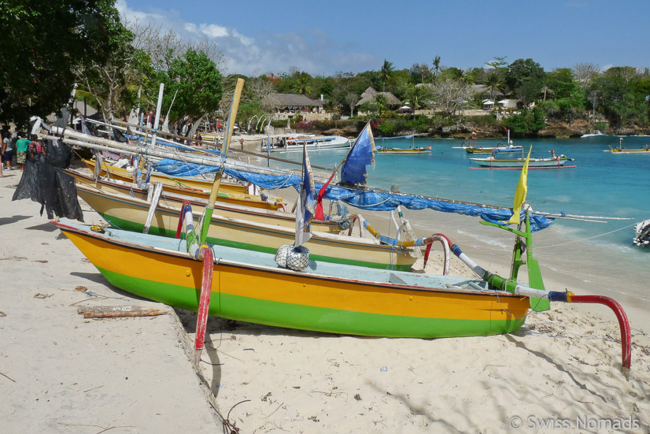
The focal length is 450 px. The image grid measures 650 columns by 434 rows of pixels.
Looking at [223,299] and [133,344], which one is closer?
[133,344]

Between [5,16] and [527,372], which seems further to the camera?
[5,16]

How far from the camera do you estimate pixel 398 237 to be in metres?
9.42

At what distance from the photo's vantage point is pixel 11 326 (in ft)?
15.9

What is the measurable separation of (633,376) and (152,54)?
33.2 metres

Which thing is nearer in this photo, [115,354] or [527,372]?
[115,354]

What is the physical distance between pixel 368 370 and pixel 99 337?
3158 millimetres

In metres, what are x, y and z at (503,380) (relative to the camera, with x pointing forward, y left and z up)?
(5.57, -2.22, -2.03)

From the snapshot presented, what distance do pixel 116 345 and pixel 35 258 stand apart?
3.77 meters

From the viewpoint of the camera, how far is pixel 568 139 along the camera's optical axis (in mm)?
60094

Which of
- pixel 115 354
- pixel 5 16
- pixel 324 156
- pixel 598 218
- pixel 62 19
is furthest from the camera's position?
pixel 324 156

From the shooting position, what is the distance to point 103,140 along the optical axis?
7.55 metres

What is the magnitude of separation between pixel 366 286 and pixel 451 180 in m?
25.9

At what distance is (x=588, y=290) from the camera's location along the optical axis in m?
9.94

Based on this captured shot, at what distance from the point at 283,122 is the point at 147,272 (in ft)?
196

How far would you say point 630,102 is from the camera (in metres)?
59.4

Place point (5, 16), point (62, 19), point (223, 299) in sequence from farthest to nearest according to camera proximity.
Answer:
point (62, 19) > point (5, 16) > point (223, 299)

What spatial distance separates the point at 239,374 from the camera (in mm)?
5289

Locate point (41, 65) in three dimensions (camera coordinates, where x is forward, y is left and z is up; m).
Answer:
(13.16, 8.31, 4.45)

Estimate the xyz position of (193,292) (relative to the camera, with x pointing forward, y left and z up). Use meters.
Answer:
(5.82, 1.70, -0.98)

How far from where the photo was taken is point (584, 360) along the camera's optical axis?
6188mm

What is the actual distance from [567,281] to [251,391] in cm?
855

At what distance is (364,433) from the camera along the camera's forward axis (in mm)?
4496
